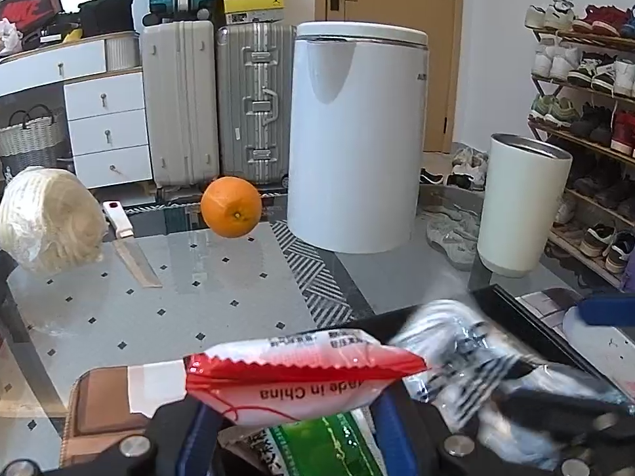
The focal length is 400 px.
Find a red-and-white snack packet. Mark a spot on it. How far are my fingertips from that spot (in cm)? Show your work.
Where the fingertips would meet: pixel (298, 369), depth ~ 13.1 cm
Red-and-white snack packet: pixel (299, 377), depth ~ 9.5 cm
Ahead = object depth - fingertip depth = 9.5 - 13.1 = -3.6 cm
Right of the fingertips ~ 0.0 cm
Down from the fingertips ~ -0.7 cm
Total distance = sqrt(ahead**2 + right**2 + down**2) = sqrt((-3.6)**2 + 0.0**2 + (-0.7)**2) = 3.7 cm
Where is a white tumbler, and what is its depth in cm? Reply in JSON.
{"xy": [529, 170], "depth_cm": 30.4}
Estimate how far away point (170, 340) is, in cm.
28.3
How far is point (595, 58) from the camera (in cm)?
109.4
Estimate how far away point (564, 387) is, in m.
0.13
